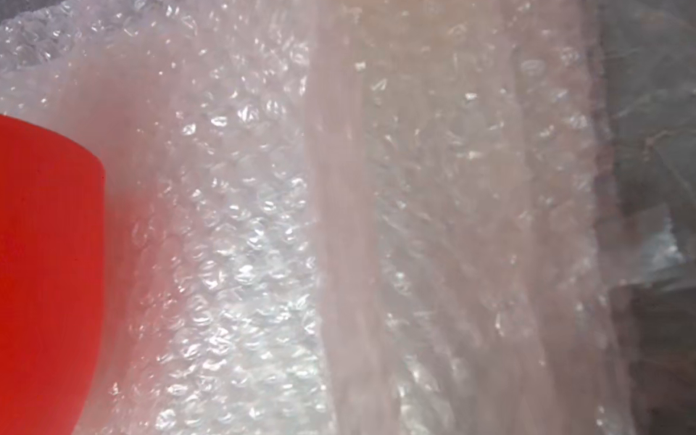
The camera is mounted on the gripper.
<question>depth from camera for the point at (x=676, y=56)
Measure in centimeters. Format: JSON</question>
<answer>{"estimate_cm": 14.6}</answer>
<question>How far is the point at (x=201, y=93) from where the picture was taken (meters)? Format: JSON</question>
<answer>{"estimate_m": 0.171}</answer>
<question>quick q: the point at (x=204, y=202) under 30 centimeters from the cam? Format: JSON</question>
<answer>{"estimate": true}</answer>
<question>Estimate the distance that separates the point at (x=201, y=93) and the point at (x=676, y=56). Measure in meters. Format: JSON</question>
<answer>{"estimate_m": 0.148}</answer>
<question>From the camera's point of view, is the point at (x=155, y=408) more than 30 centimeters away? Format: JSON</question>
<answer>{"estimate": false}</answer>
